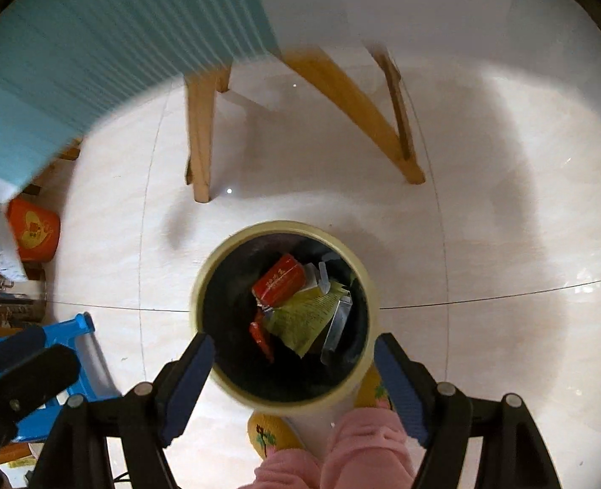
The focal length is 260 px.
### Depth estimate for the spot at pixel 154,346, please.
0.591 metres

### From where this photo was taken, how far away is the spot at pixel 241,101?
0.673 metres

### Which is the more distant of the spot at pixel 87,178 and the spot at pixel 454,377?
The spot at pixel 87,178

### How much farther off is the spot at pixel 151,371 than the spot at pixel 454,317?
0.106 metres

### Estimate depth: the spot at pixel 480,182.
0.512 metres

